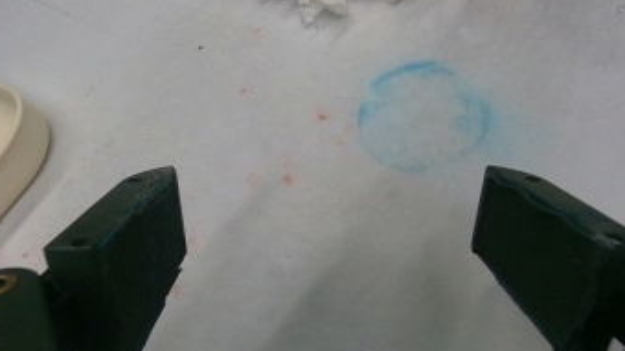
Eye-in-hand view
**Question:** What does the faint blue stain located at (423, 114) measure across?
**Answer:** 45 mm

